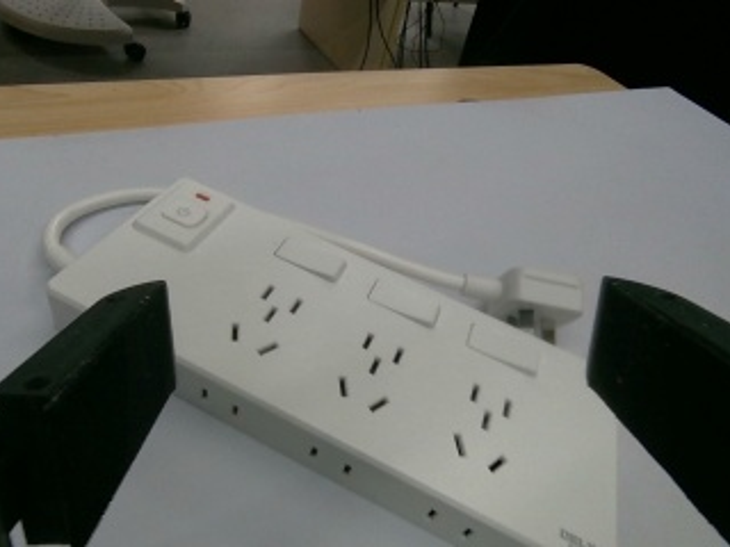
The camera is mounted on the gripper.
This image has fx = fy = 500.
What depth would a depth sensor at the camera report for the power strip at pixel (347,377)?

The camera sees the power strip at pixel (347,377) at a depth of 0.179 metres.

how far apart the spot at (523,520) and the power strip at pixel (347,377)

As the crow flies, the spot at (523,520) to the power strip at pixel (347,377) is 0.072 metres.

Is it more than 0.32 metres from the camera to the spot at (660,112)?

yes

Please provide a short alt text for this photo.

A white power strip lies on a pale tabletop between two black gripper fingers.

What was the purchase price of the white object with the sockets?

The purchase price cannot be determined from the photo.

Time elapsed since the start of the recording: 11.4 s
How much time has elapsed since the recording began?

The elapsed time since the start of the recording is 11.4 s.

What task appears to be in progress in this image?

Possibly positioning a gripper around a power strip.

